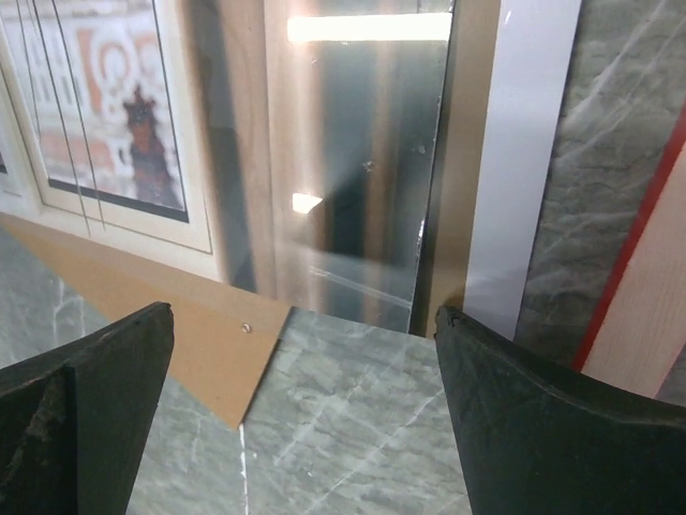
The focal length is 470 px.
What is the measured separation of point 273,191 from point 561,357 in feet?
0.346

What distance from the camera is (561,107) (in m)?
0.113

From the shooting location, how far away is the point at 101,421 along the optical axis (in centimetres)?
9.7

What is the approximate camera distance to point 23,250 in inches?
11.46

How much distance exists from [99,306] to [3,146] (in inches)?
3.94

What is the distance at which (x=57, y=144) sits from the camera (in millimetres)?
214

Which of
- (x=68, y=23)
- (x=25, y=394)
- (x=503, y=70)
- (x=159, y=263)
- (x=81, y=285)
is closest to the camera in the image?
(x=25, y=394)

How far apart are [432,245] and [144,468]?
311 millimetres

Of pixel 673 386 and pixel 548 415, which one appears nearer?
pixel 548 415

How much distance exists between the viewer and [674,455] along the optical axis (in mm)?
51

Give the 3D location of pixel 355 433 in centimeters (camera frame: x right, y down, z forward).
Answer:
(0.5, 7.6, 20.2)

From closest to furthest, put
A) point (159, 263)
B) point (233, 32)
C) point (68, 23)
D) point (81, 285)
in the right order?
point (233, 32), point (68, 23), point (159, 263), point (81, 285)

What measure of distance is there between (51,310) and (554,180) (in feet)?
1.042

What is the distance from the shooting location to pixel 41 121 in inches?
8.38

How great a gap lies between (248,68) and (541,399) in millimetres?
125

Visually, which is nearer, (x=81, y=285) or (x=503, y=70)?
(x=503, y=70)

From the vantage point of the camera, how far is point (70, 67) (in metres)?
0.187

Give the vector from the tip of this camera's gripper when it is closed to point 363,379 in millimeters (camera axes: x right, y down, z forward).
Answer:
(21, 30, 36)

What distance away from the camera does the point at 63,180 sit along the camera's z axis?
0.736 ft

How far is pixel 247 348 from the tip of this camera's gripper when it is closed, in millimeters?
70

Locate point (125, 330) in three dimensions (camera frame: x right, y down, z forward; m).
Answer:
(-0.053, 0.018, 0.111)

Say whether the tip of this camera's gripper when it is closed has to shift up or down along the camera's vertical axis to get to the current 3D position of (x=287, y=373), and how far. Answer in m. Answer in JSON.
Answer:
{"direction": "down", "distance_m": 0.034}

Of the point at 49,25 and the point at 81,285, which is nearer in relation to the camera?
the point at 49,25

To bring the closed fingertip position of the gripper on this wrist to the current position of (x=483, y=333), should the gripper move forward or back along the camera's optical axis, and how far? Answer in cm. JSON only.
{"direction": "back", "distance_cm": 3.2}

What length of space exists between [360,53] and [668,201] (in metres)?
0.084

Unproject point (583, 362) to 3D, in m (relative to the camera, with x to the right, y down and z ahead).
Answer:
(0.070, 0.030, 0.138)

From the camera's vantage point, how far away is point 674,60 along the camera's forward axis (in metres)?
0.100
